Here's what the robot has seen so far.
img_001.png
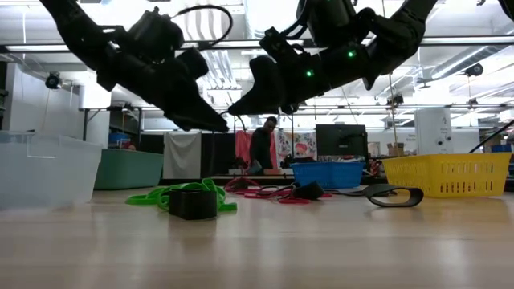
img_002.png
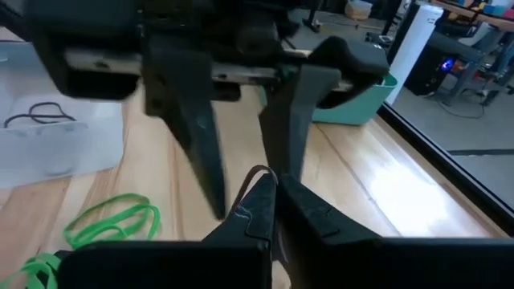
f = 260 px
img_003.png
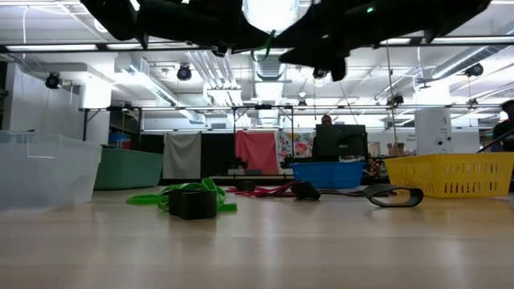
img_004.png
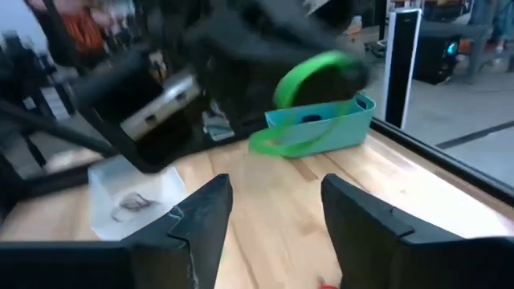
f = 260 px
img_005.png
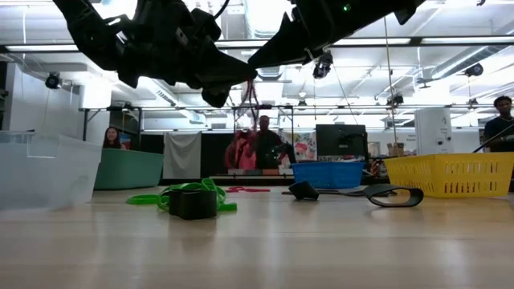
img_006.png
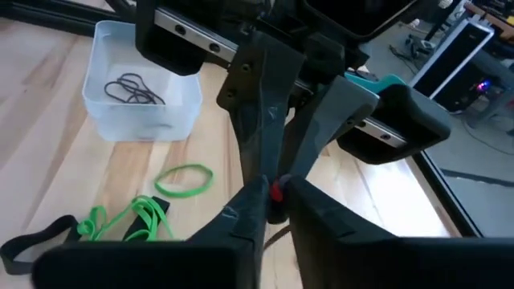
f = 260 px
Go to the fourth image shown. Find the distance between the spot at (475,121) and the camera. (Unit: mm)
1962 millimeters

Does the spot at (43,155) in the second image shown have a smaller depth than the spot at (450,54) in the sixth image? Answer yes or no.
yes

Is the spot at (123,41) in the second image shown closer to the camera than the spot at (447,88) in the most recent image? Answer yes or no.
yes

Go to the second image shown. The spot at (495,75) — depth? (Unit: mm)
2697 millimeters

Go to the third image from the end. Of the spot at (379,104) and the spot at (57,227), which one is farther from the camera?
the spot at (379,104)

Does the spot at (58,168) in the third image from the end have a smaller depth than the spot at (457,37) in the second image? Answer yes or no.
yes

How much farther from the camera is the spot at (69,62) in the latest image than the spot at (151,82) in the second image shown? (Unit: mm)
269 millimeters

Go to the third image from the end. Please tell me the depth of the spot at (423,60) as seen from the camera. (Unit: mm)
2675 millimeters

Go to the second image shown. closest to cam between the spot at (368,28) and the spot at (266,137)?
the spot at (266,137)

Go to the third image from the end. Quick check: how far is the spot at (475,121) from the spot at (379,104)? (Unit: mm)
698 millimeters

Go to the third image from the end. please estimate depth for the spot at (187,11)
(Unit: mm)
161 millimeters

